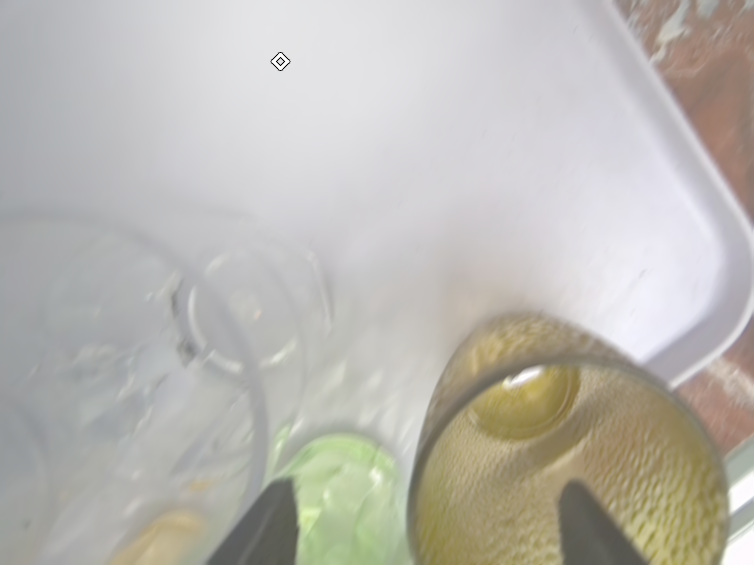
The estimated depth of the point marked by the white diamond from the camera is 6.6 inches.
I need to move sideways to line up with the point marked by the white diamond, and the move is 2.2 inches left.
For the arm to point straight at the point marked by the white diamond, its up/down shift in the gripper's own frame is 2.8 inches up.
